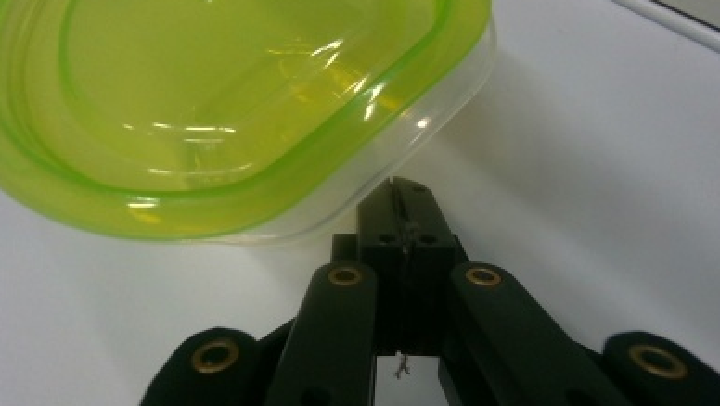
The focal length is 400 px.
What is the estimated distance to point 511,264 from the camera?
4.36 inches

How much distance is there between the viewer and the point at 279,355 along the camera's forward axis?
63 millimetres

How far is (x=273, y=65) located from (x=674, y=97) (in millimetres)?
126

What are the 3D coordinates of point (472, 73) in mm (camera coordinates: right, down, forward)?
(34, -40, 123)

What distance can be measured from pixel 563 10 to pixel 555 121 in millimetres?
47

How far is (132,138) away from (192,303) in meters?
0.058

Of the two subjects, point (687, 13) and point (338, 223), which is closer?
point (338, 223)

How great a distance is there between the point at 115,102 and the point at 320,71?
74 millimetres

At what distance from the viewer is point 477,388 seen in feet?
0.215

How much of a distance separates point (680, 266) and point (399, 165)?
0.252ft

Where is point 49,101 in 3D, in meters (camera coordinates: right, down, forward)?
(-0.116, -0.038, 0.145)

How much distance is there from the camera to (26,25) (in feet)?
0.535

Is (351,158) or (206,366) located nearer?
(206,366)

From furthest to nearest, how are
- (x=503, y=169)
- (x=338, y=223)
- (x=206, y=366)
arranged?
1. (x=503, y=169)
2. (x=338, y=223)
3. (x=206, y=366)

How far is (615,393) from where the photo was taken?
0.049 meters

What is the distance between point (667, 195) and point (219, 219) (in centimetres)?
12.2

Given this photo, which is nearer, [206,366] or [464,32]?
[206,366]

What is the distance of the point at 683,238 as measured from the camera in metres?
0.108

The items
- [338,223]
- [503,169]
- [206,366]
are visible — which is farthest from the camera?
[503,169]

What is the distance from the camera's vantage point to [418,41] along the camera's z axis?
126mm

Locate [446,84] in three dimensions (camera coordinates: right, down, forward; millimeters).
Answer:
(26, -36, 120)

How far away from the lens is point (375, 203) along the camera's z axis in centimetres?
9.4

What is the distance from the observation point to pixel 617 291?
0.105 metres
